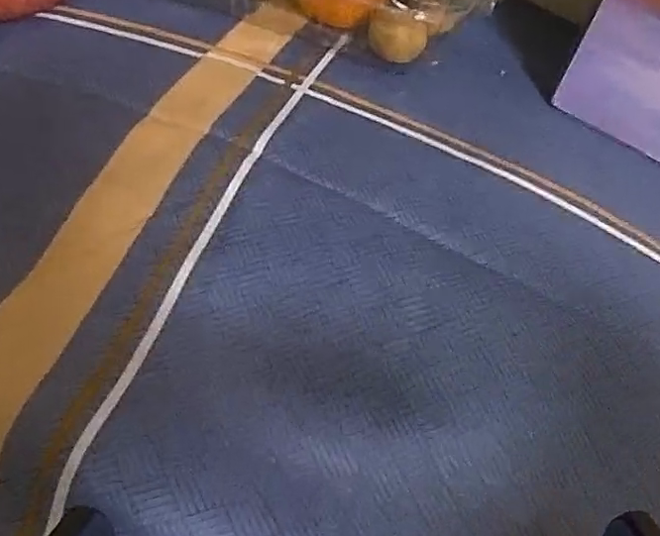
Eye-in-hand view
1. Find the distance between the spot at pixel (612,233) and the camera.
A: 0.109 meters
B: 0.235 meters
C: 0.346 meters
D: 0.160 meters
B: 0.235 meters
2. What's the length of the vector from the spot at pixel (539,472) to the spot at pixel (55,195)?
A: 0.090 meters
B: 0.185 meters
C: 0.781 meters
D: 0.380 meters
B: 0.185 meters
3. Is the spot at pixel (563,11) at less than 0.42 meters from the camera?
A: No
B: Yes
B: Yes
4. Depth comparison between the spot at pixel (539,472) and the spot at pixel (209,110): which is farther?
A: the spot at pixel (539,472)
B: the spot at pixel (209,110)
B: the spot at pixel (209,110)
